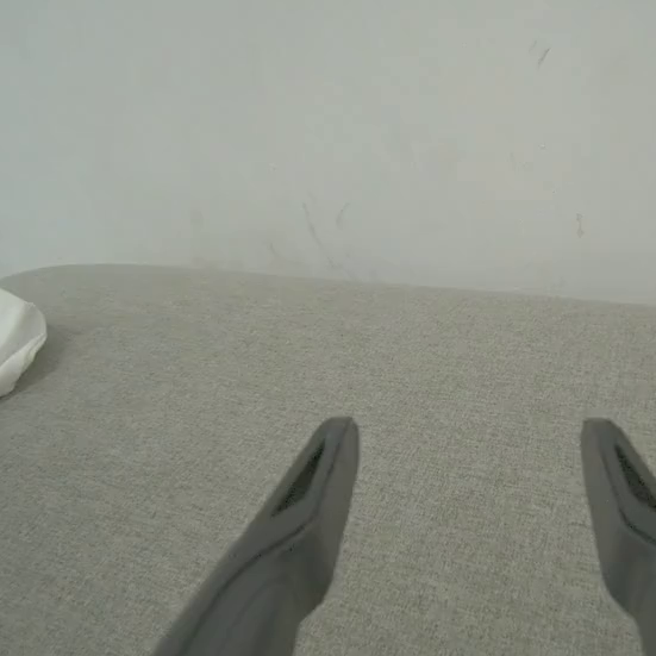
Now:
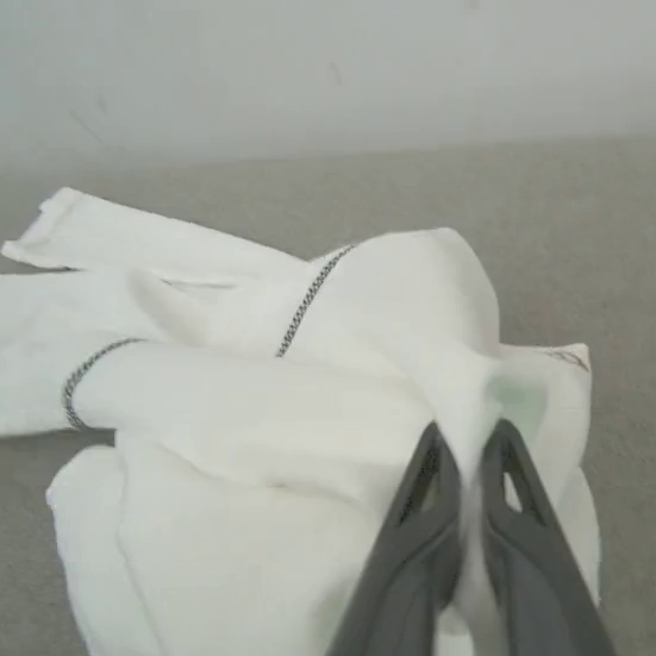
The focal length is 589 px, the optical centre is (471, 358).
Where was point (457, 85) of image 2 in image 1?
out of view
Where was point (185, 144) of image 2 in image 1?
[407, 265]
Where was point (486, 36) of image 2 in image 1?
out of view
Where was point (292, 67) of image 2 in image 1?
[538, 205]
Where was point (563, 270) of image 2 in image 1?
out of view
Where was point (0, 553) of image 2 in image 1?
out of view
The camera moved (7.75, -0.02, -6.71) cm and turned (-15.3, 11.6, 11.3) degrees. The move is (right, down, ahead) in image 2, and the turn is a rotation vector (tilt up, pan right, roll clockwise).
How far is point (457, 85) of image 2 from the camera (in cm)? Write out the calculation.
Same point in image 1: out of view, so can't triangulate
Estimated depth ≈ 51.1 cm
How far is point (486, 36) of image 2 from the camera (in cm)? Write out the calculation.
Same point in image 1: out of view, so can't triangulate
Estimated depth ≈ 47.6 cm
